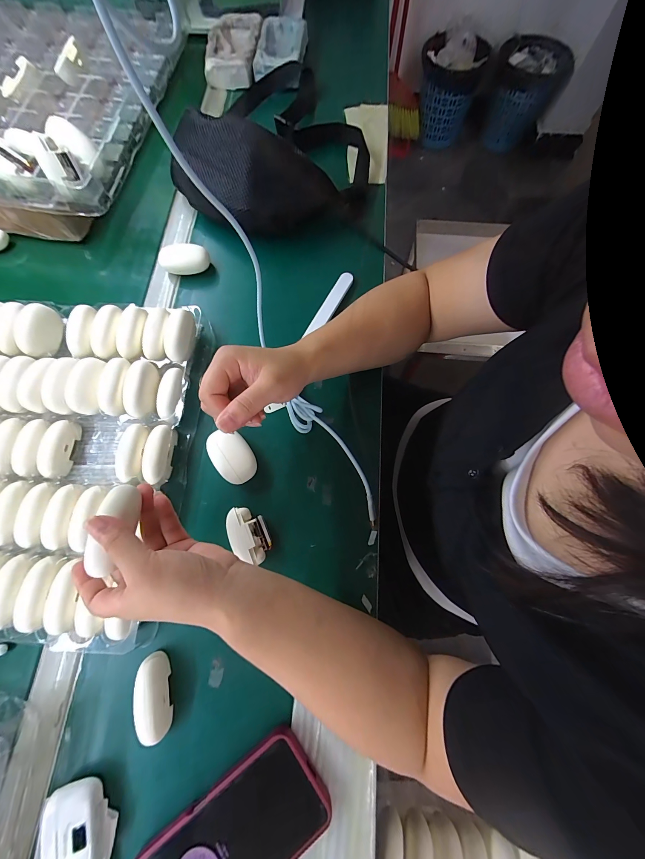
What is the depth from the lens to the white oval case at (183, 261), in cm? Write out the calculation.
Edge pixels: (157, 260), (210, 260)
Actual span across the line of sight: about 7.8 cm
Span in pixels = 210 - 157 = 53 px
Focal length: about 300 px
Distance from the camera = focal length * actual span / span in pixels = 300 * 7.8 / 53 = 44.2 cm
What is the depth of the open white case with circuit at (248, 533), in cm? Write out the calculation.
Edge pixels: (239, 507), (257, 565)
Actual span across the line of sight: about 6.6 cm
Span in pixels = sqrt((257 - 239)^2 + (565 - 507)^2) = 61 px
Distance from the camera = focal length * actual span / span in pixels = 300 * 6.6 / 61 = 32.5 cm
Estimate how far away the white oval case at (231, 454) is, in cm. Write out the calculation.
Edge pixels: (214, 431), (248, 481)
Actual span across the line of sight: about 7.1 cm
Span in pixels = sqrt((248 - 214)^2 + (481 - 431)^2) = 60 px
Distance from the camera = focal length * actual span / span in pixels = 300 * 7.1 / 60 = 35.5 cm
